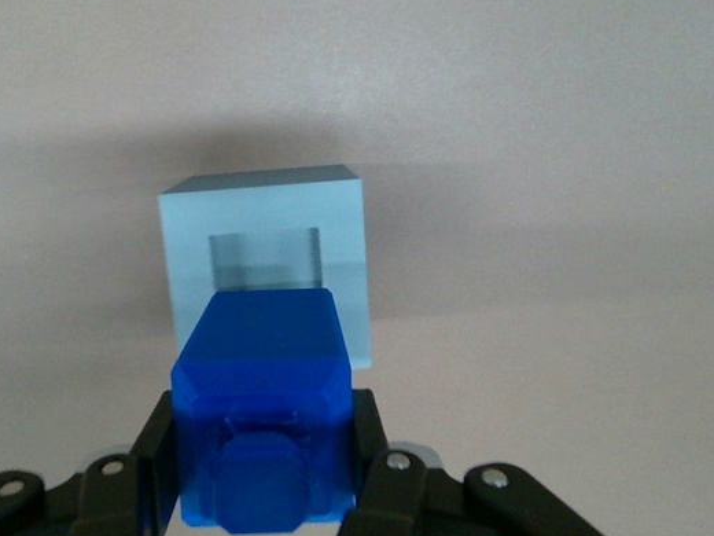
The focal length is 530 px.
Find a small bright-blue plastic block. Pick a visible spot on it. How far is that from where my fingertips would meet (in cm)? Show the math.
Where the fingertips would meet: pixel (272, 402), depth ≈ 15.5 cm
Small bright-blue plastic block: pixel (261, 374), depth ≈ 13.7 cm
Forward = object depth - fingertip depth = 13.7 - 15.5 = -1.8 cm
Right of the fingertips ≈ -0.2 cm
Down from the fingertips ≈ -1.3 cm
Total distance = √(forward² + right² + down²) = √((-1.8)² + (-0.2)² + (-1.3)²) = 2.2 cm
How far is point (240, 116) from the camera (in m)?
0.305
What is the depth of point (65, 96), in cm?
30.1
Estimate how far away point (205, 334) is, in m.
0.161
